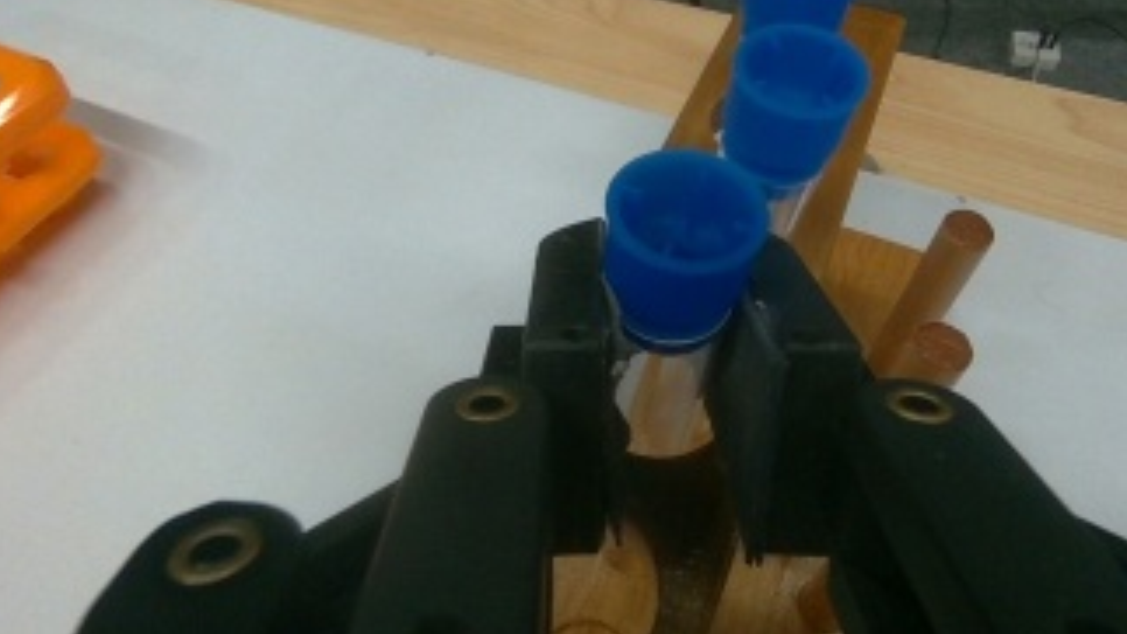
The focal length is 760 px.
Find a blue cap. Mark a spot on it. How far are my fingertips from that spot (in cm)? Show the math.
Where the fingertips would meet: pixel (643, 291), depth ≈ 11.2 cm
Blue cap: pixel (799, 85), depth ≈ 8.1 cm
Ahead = object depth - fingertip depth = 8.1 - 11.2 = -3.1 cm
Right of the fingertips ≈ 1.4 cm
Down from the fingertips ≈ -2.4 cm
Distance = √(ahead² + right² + down²) = √((-3.1)² + 1.4² + (-2.4)²) = 4.2 cm
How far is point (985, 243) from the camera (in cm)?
14.1
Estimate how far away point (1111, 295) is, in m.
0.22
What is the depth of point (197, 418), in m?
0.20
